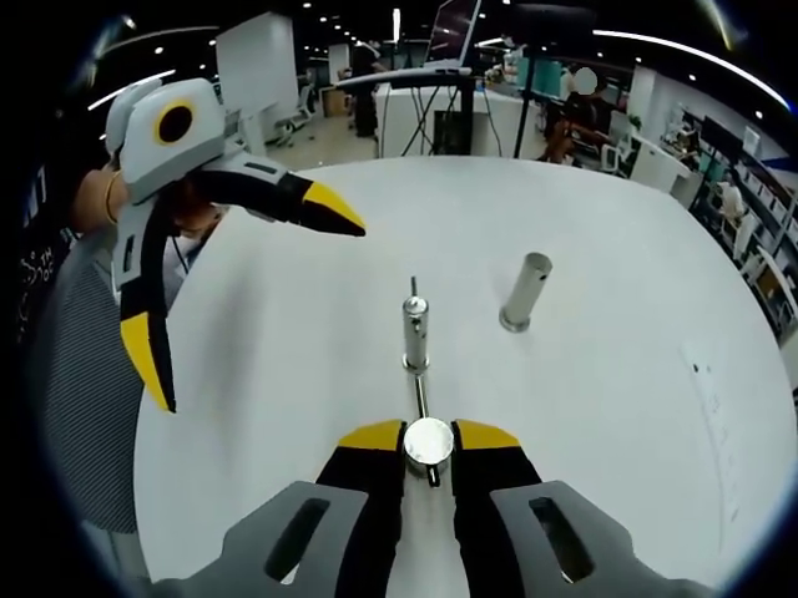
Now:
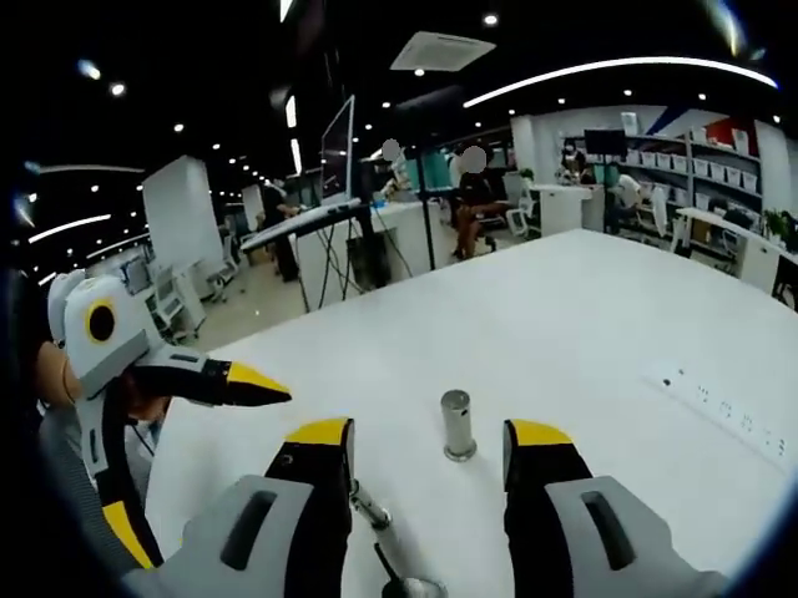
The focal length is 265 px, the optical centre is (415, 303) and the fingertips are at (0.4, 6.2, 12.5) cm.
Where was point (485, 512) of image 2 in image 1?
[526, 387]
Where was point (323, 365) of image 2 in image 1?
[400, 207]
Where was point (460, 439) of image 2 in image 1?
[521, 307]
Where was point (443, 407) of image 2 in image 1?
[526, 264]
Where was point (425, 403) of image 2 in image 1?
[493, 266]
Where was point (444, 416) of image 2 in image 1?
[520, 275]
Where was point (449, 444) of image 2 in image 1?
[507, 309]
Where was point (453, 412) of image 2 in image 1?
[533, 273]
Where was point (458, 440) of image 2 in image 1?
[518, 308]
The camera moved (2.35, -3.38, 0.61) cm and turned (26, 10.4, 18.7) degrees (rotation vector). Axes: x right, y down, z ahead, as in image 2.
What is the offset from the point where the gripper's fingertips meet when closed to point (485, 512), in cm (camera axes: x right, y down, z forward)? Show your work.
Same point in image 1: (526, 387)
Lens distortion: too large to triangulate
Depth ≈ 13.4 cm
Right of the camera ≈ 4.8 cm
Down from the camera ≈ 14.3 cm
Offset = (right, down, depth) - fingertips = (4.8, 14.3, 13.4) - (0.4, 6.2, 12.5) = (4.4, 8.1, 0.9) cm
Would closing now pinch that exact spot? no
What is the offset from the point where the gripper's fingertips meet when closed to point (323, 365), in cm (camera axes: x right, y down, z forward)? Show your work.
Same point in image 1: (400, 207)
Lens distortion: too large to triangulate
Depth ≈ 32.0 cm
Right of the camera ≈ -11.9 cm
Down from the camera ≈ 8.0 cm
Offset = (right, down, depth) - fingertips = (-11.9, 8.0, 32.0) - (0.4, 6.2, 12.5) = (-12.3, 1.8, 19.5) cm
Would closing now pinch that exact spot? no
